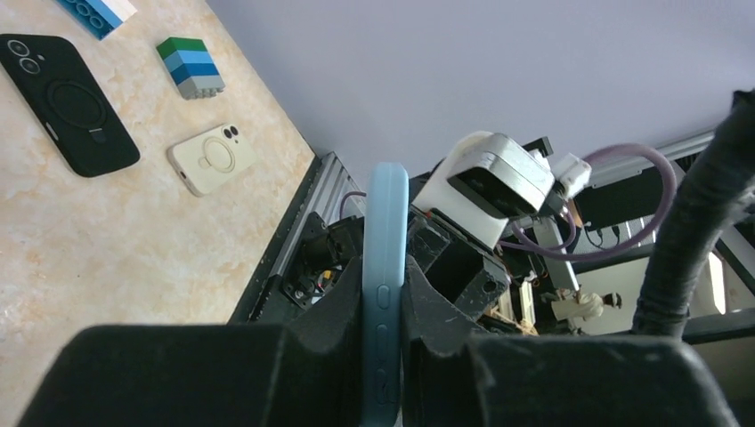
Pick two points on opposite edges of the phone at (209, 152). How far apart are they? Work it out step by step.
Physical span: about 7.4 cm
Edges: (198, 135), (227, 180)
Span in the image = sqrt((227 - 198)^2 + (180 - 135)^2) = 54 px
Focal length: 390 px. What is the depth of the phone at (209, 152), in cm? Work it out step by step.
Distance = focal length * physical span / span in the image = 390 * 7.4 / 54 = 53.4 cm
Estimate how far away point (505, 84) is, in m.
0.766
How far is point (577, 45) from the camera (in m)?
0.705
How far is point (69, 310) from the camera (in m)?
0.352
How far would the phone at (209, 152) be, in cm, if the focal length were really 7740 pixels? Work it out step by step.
Distance = focal length * physical span / span in the image = 7740 * 7.4 / 54 = 1060.7 cm
